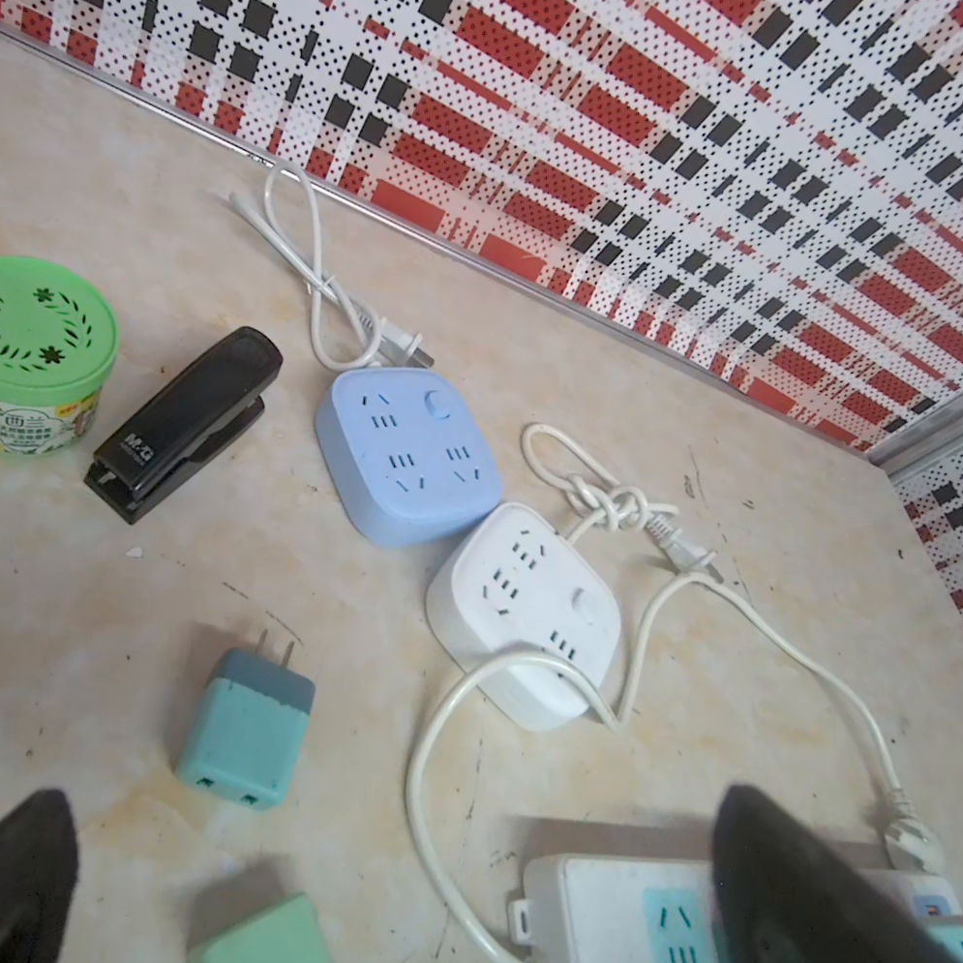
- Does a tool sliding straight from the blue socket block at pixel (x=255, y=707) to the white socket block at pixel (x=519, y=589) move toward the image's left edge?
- no
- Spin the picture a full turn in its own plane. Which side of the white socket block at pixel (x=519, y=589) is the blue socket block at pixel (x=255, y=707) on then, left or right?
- left
